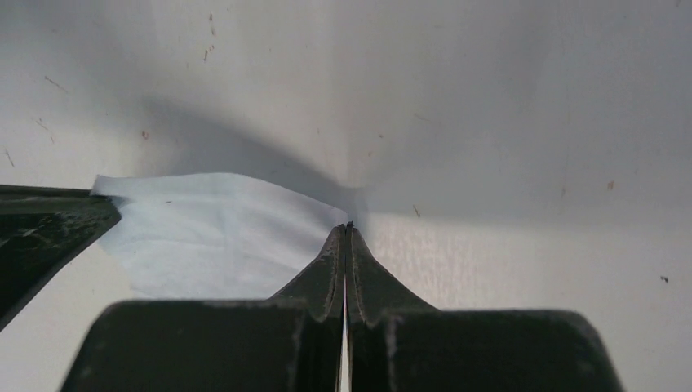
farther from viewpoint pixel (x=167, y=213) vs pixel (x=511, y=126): pixel (x=167, y=213)
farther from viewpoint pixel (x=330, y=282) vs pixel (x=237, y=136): pixel (x=237, y=136)
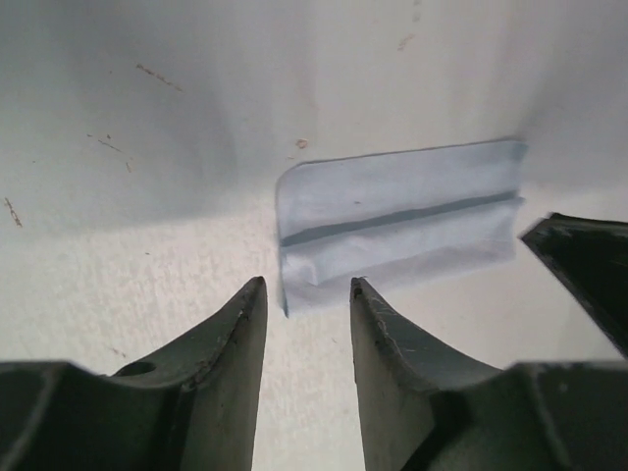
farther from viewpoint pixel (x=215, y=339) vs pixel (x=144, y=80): pixel (x=144, y=80)
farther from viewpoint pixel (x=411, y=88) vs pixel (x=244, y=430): pixel (x=411, y=88)
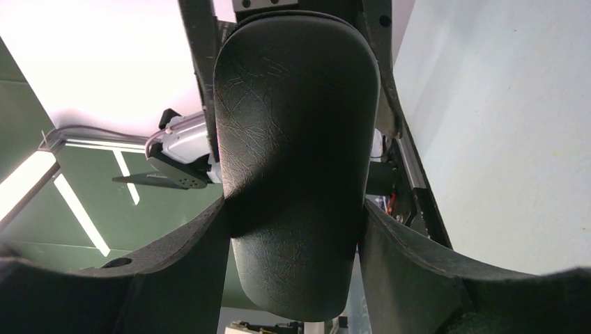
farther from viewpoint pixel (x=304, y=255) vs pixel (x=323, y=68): pixel (x=304, y=255)
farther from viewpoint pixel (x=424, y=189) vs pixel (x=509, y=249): pixel (x=424, y=189)
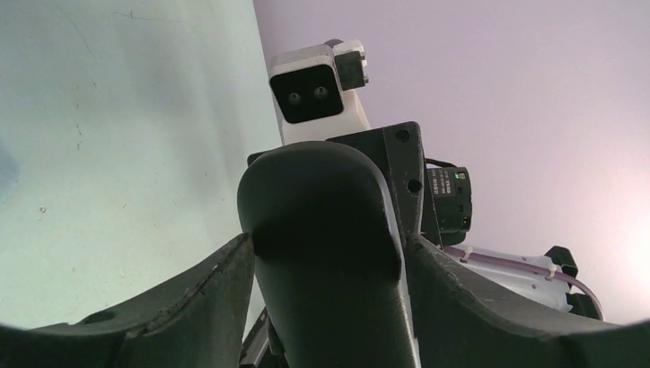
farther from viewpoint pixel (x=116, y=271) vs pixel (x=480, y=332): pixel (x=116, y=271)
